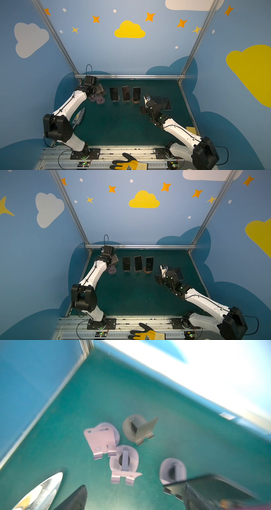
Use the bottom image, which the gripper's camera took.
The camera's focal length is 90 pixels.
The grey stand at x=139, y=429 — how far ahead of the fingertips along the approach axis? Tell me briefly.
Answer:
Roughly 13.1cm.
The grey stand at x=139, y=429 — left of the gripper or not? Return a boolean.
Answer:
false
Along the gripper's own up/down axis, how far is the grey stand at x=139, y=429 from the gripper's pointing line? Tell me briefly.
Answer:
0.1cm up.
